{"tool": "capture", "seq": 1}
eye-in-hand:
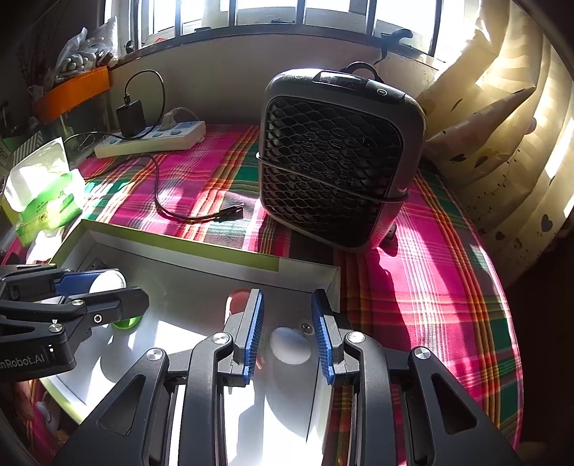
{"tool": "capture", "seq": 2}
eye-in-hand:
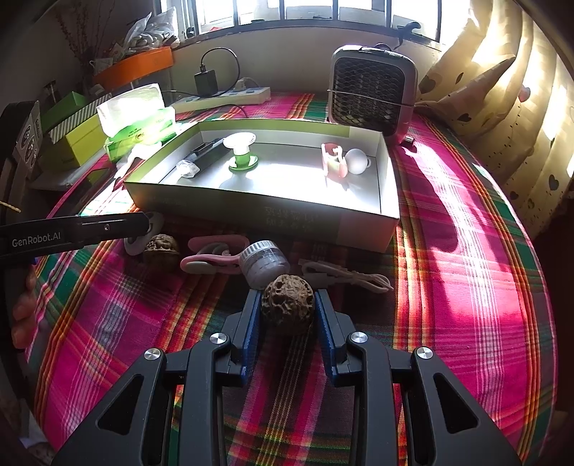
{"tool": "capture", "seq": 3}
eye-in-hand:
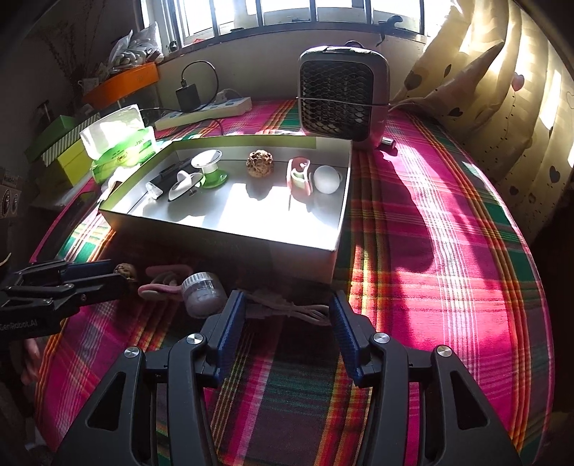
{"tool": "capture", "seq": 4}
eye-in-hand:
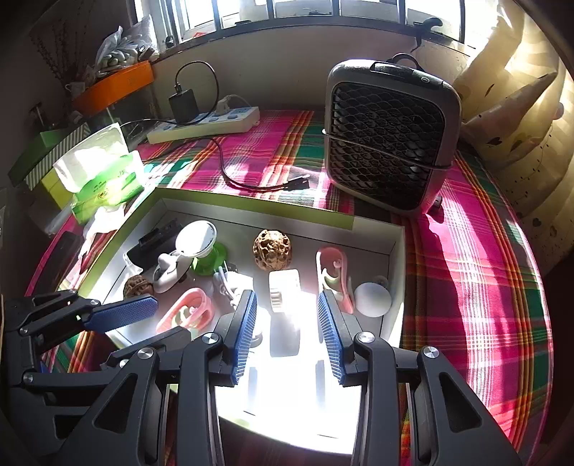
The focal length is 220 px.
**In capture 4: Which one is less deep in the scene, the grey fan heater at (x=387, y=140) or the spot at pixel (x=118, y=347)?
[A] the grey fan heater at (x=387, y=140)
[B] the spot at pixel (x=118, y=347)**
[B]

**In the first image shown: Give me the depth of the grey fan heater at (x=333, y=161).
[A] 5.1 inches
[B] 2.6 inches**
[A]

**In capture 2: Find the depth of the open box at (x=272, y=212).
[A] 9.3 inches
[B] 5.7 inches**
[B]

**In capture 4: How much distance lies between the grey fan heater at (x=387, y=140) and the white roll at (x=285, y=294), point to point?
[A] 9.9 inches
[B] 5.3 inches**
[B]

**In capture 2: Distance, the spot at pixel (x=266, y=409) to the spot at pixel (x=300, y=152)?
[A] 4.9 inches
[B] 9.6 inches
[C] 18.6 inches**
[B]

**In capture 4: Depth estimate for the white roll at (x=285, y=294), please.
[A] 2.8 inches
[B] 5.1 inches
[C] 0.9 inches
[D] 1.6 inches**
[B]

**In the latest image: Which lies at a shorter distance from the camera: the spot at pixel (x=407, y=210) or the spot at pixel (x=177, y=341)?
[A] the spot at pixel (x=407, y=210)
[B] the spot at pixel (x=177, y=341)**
[B]

